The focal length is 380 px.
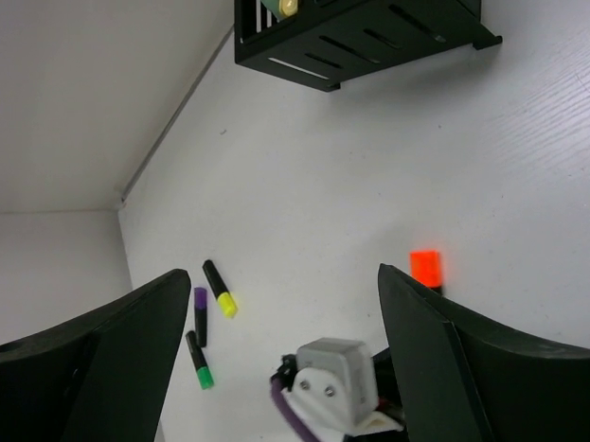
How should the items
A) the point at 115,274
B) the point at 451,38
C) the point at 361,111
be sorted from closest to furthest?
1. the point at 451,38
2. the point at 361,111
3. the point at 115,274

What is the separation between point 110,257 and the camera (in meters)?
0.964

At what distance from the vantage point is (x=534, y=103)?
0.282m

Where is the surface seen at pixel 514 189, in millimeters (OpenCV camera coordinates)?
(174, -25, 294)

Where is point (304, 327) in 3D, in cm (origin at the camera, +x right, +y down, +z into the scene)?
(1.2, 13.5, 47.4)

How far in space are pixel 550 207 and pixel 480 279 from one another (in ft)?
0.258

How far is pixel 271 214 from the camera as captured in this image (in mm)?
513

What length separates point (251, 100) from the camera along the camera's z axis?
1.765 feet

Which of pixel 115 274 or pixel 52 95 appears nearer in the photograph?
pixel 52 95

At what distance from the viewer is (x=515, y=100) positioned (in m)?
0.292

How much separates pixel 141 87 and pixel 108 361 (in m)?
0.663

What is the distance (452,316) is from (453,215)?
10.36 inches

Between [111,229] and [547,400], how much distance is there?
3.570 feet

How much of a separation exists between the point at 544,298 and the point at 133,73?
641 mm

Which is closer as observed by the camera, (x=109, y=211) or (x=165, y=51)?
(x=165, y=51)

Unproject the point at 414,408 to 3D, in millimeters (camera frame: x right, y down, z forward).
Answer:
(34, 53, 105)

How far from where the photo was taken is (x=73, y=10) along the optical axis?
0.488m

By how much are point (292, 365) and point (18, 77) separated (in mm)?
598

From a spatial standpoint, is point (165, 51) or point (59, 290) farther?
point (59, 290)

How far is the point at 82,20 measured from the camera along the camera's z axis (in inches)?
19.87

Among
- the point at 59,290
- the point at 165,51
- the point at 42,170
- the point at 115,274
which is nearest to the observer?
the point at 165,51

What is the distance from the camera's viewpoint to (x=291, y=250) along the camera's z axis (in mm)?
487

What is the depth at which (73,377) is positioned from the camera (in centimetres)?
7.3
